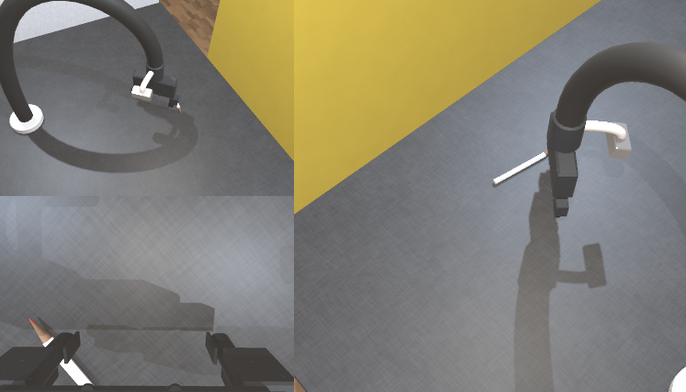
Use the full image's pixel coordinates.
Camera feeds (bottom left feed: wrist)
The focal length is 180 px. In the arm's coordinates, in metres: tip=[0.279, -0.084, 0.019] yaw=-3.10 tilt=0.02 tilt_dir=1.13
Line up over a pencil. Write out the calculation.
Pencil: at (68, 367)
Spot straight below the gripper: (144, 327)
Offset right in the image ≈ -0.058 m
Offset up in the image ≈ -0.030 m
Image right, in the arm's axes = (cos(yaw), sin(yaw)) = (cos(-3.10), sin(-3.10)) = (-0.999, -0.042)
Image up, in the arm's axes = (-sin(yaw), cos(yaw)) = (0.042, -0.999)
Move = offset right × image right + offset up × image up = -0.058 × (-0.999, -0.042) + (-0.030) × (0.042, -0.999) = (0.057, 0.032) m
New position = tip + move = (0.279, -0.084) + (0.057, 0.032) = (0.336, -0.052) m
Distance to move = √(0.057² + 0.032²) = 0.065 m
Already lined up (within 0.02 m)? 0.065 ≥ 0.02, so no
